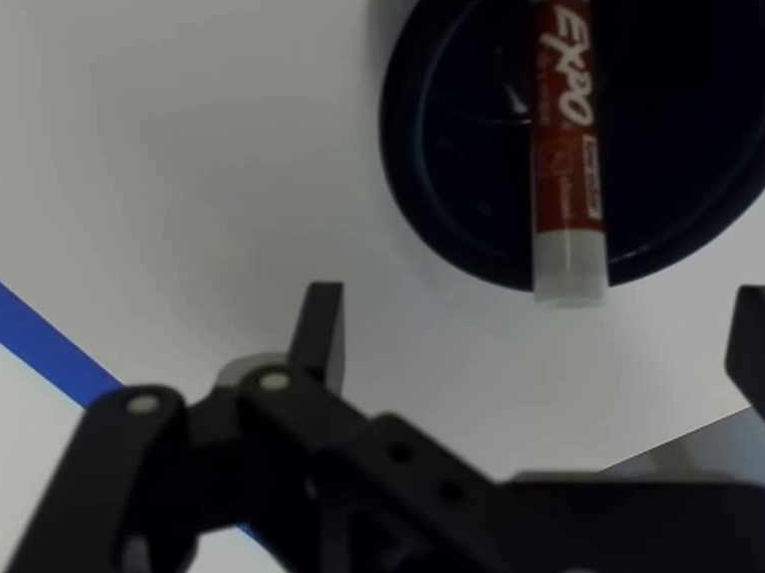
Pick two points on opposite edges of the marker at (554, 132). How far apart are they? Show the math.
Physical size ≈ 1.6 cm
Opposite edges: (531, 133), (597, 132)
Size in pixels = √((597 - 531)² + (133 - 132)²) = 66 px
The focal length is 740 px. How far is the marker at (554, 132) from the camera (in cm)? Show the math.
Depth = focal length · physical size / size in pixels = 740 · 1.6 / 66 = 17.9 cm
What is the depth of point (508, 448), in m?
0.368
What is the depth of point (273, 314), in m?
0.306
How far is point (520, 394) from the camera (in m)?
0.347
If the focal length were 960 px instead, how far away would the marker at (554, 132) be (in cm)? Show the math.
Depth = focal length · physical size / size in pixels = 960 · 1.6 / 66 = 23.3 cm
